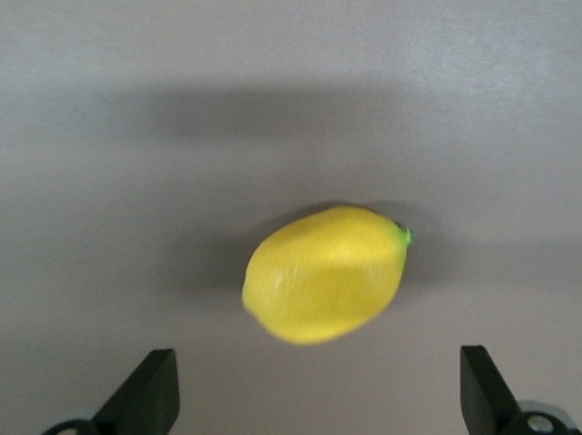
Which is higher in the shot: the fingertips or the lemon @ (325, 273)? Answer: the lemon @ (325, 273)
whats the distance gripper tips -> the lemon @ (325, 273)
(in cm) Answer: ~7.3 cm
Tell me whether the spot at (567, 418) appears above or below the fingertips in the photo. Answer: below
